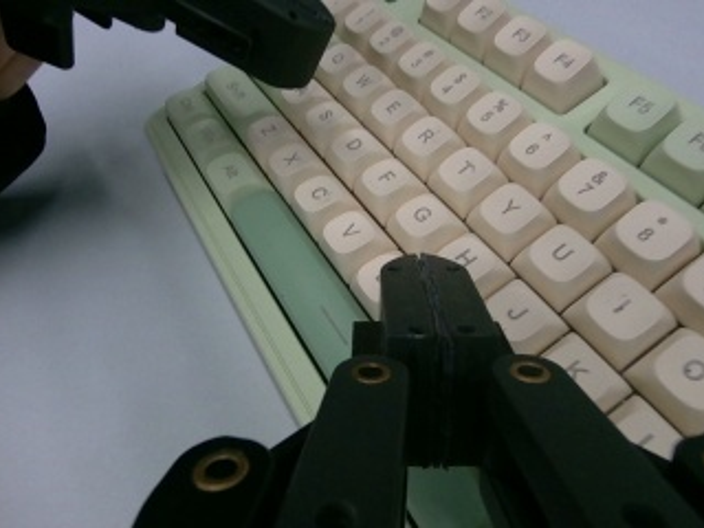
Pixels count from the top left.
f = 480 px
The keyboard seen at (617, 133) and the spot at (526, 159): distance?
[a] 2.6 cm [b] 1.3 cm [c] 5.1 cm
a
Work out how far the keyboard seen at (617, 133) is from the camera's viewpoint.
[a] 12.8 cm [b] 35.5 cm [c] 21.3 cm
a
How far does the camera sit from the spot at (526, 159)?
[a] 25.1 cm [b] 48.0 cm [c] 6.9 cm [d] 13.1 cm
d
